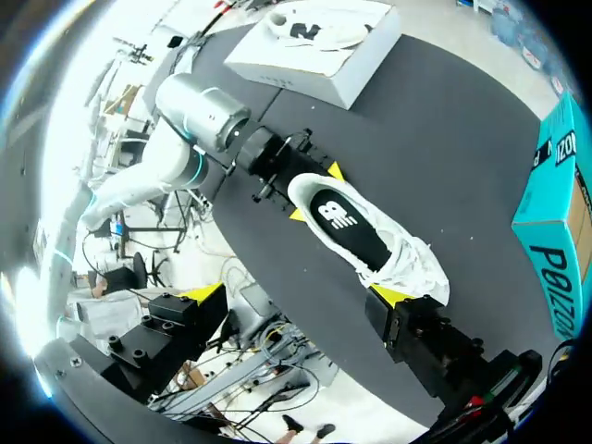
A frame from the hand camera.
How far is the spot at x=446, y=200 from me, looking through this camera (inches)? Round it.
Looks like 10 in.
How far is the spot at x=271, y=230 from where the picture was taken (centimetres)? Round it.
Close to 40 cm.
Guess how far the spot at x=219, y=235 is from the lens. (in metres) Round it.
Around 1.63 m.
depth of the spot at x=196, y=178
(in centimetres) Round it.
It's about 38 cm away.
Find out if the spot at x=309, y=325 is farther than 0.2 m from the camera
yep
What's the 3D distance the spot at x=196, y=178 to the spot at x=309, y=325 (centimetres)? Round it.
That's roughly 39 cm.
